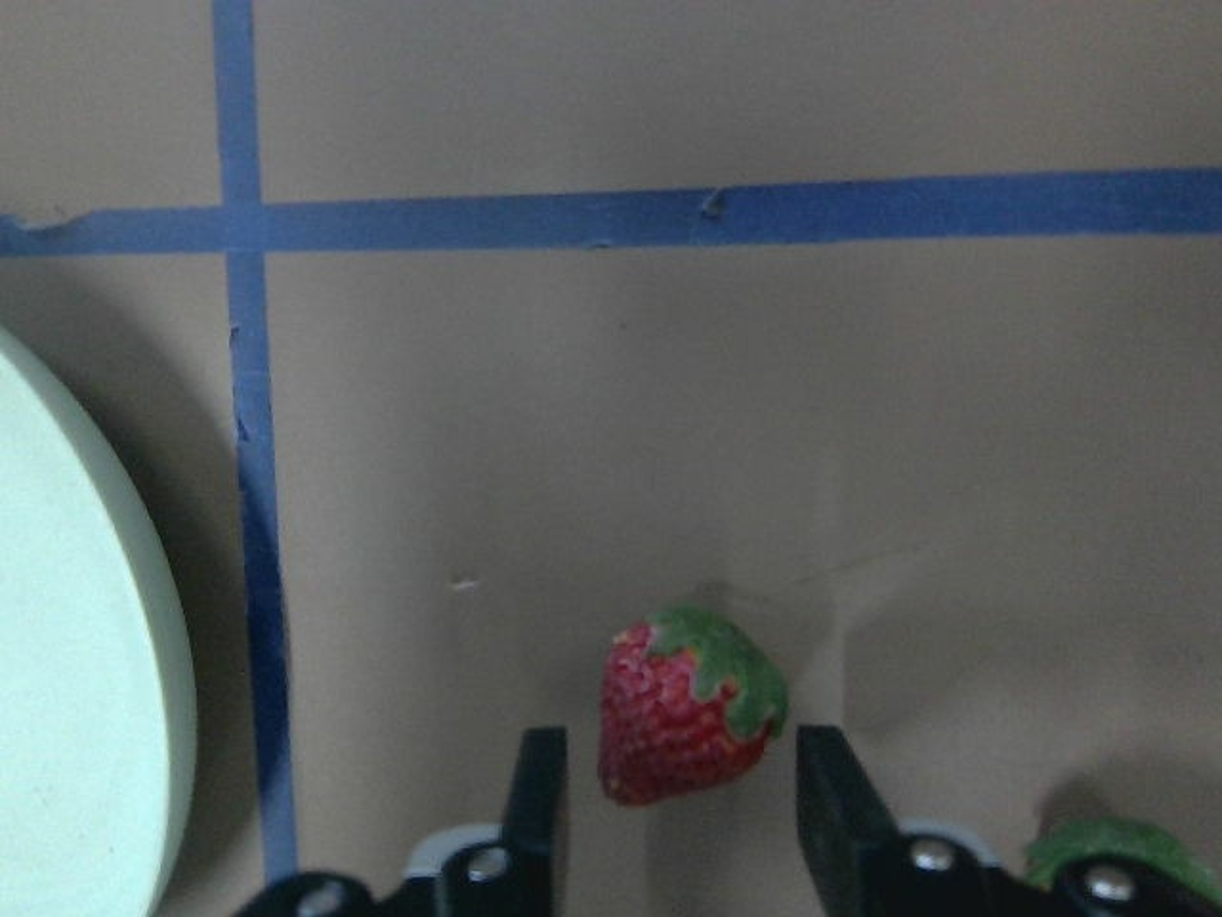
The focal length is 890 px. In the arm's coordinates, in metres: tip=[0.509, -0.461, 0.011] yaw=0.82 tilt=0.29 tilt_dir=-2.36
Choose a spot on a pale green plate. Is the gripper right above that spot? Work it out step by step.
Pale green plate: at (96, 658)
Spot straight below the gripper: (680, 780)
Error right in the image ≈ -0.138 m
Error up in the image ≈ 0.011 m
Image right, in the arm's axes = (cos(yaw), sin(yaw)) = (cos(0.82), sin(0.82)) = (0.682, 0.731)
Image up, in the arm's axes = (-sin(yaw), cos(yaw)) = (-0.731, 0.682)
Move = error right × image right + error up × image up = -0.138 × (0.682, 0.731) + 0.011 × (-0.731, 0.682) = (-0.102, -0.093) m
Goal = tip + move = (0.509, -0.461) + (-0.102, -0.093) = (0.407, -0.554) m
Length of the move = √((-0.102)² + (-0.093)²) = 0.138 m
Lined up (within 0.02 m)? 0.138 ≥ 0.02, so no
